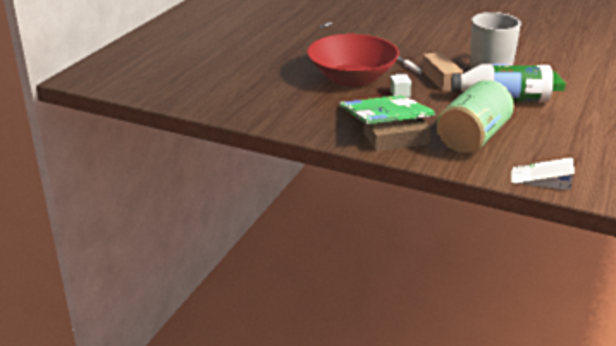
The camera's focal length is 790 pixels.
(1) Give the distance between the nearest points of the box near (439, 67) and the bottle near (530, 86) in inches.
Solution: 0.6
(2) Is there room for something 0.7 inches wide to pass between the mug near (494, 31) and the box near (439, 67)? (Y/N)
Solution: Y
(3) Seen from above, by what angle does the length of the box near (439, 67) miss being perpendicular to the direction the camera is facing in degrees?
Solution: 72
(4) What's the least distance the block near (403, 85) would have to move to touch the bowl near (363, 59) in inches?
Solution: 0.5
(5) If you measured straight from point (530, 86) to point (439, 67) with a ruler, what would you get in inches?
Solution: 6.1
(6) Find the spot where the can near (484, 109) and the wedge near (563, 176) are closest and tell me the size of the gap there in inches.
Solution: 2.0
